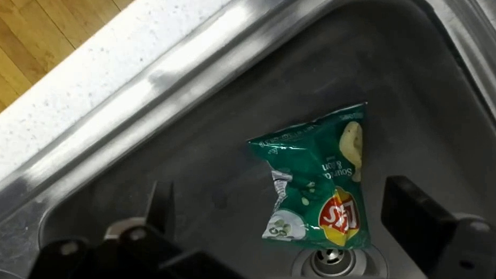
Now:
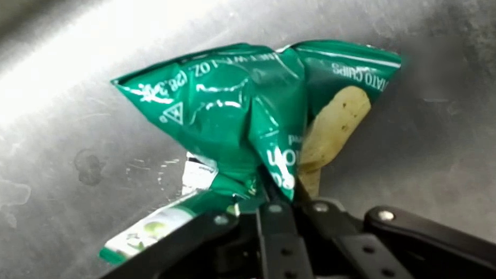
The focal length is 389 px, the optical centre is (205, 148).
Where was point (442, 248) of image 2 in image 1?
on the gripper
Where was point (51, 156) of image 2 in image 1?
[198, 197]
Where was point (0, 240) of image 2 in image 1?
hidden
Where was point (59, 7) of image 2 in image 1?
[203, 121]
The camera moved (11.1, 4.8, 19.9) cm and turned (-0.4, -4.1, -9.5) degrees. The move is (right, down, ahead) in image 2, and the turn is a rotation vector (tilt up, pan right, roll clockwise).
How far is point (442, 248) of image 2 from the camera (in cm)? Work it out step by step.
Match in image 1: it moves with the camera, so can't triangulate
Depth by eye ≈ 10.2 cm
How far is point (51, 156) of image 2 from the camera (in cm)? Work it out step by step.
Match in image 1: (198, 197)
Lens distortion: small
Corrected for the turn = (198, 197) rotated by (0.4, 4.1, 9.5) degrees = (218, 195)
Parallax in x = 218 − 51 = 167 px
Pixels from centre = 218 − 205 = 13 px
Depth = (focal length × move right − pixels from centre × move ahead) ÷ parallax = (389 × 11.1 − 13 × 19.9) ÷ 167 = (4317.9 − 258.7) ÷ 167 = 4059.2 ÷ 167 = 24.3 cm
